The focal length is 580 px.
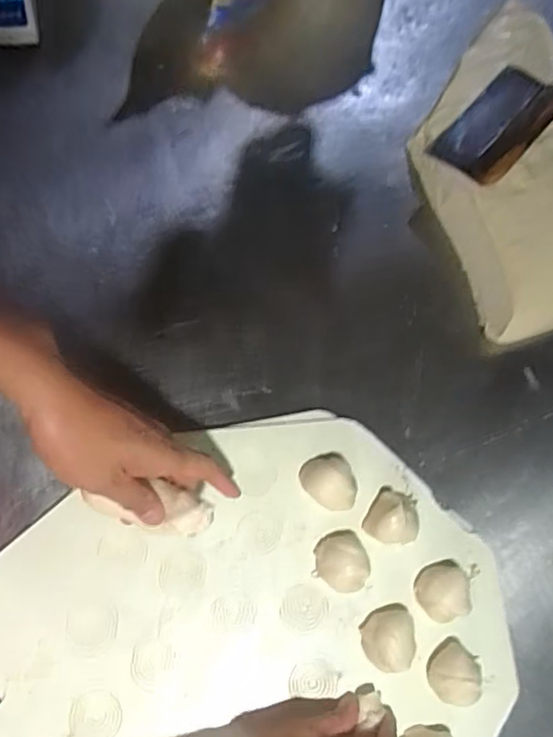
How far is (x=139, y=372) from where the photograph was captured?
1.880 ft

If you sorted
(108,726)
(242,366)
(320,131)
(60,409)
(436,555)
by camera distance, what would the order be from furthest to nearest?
(320,131), (242,366), (436,555), (108,726), (60,409)

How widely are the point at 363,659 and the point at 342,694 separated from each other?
3.5 cm

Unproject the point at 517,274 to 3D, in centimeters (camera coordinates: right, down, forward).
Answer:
(23.7, -8.9, 60.5)

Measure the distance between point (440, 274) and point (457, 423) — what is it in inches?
6.37

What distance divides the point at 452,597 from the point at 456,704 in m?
0.089

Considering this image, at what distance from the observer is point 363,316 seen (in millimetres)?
623

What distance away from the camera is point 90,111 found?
0.671m

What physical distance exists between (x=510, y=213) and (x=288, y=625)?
17.94 inches

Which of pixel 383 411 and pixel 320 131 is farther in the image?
pixel 320 131

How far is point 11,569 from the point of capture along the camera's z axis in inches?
18.90

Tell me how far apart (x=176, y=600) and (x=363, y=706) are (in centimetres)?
18.1

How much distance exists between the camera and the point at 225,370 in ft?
1.926

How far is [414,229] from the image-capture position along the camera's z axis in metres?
0.656

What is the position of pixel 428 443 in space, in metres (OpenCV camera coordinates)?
(0.150, 0.077, 0.583)

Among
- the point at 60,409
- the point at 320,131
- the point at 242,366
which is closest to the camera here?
the point at 60,409

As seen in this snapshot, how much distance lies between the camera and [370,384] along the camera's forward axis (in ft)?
1.979

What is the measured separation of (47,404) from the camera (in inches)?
14.43

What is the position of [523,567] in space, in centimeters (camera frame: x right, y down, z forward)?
(23.4, 19.0, 54.5)

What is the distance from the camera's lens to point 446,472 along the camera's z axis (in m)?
0.572

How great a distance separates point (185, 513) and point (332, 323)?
0.922 ft

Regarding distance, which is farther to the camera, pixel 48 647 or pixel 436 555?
pixel 436 555

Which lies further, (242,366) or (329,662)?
(242,366)
